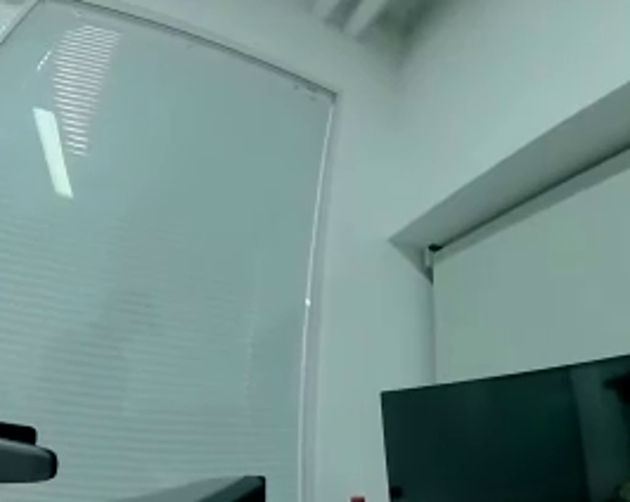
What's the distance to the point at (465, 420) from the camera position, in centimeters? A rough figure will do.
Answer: 48cm
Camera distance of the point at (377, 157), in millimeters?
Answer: 1375mm
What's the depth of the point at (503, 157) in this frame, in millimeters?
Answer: 807mm
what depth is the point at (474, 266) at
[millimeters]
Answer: 1002mm
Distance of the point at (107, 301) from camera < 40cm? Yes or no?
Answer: no
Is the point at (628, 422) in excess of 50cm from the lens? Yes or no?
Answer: no
